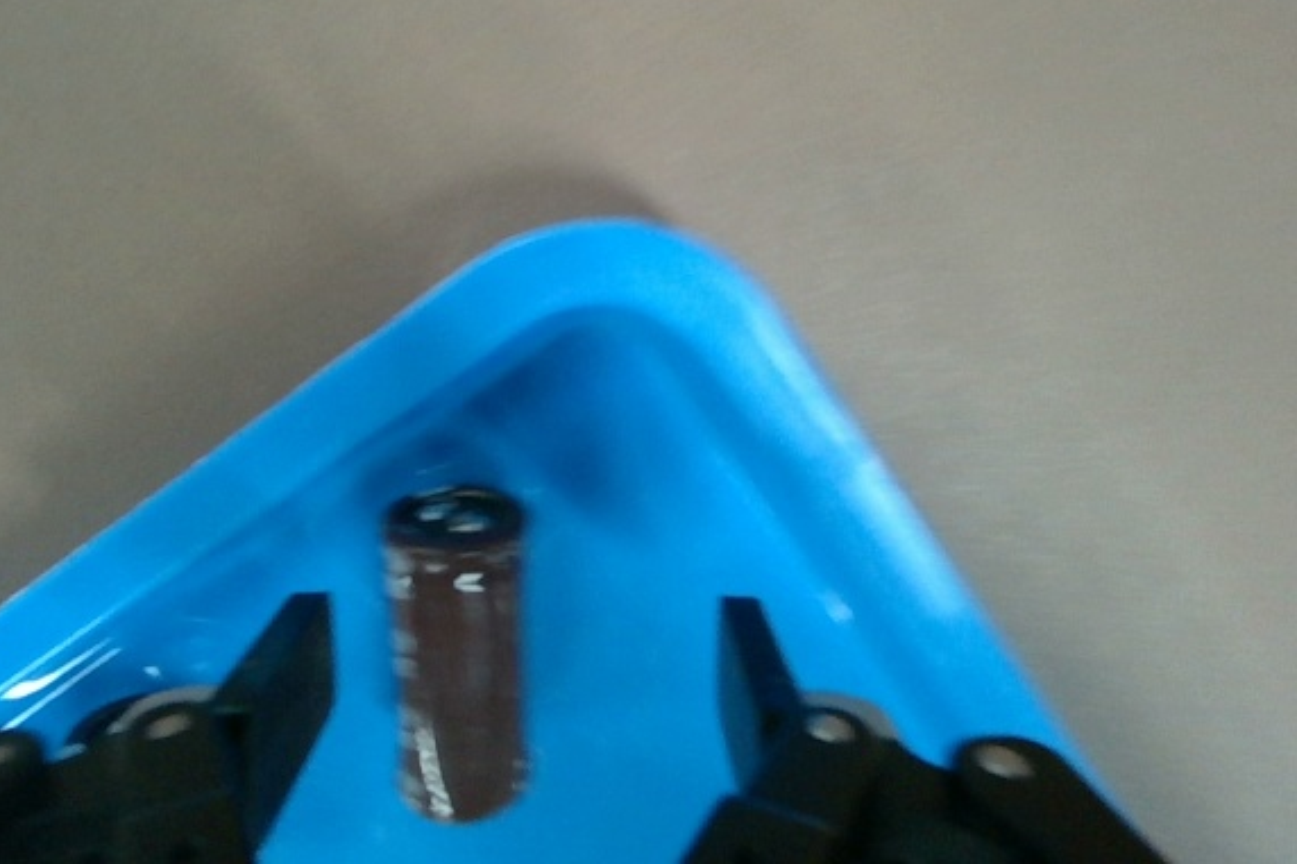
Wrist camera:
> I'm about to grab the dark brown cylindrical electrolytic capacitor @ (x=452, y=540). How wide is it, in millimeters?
about 23 mm
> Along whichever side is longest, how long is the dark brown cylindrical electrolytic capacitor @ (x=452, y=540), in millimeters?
about 65 mm
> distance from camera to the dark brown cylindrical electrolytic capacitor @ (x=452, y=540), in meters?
about 0.161 m
